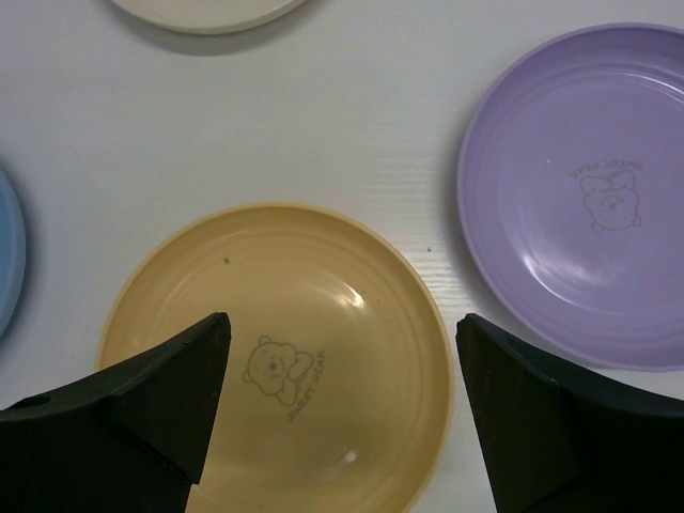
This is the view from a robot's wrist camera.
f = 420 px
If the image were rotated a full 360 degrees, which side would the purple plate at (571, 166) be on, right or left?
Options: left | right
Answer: right
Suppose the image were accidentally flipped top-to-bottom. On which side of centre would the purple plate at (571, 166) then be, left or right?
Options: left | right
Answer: right
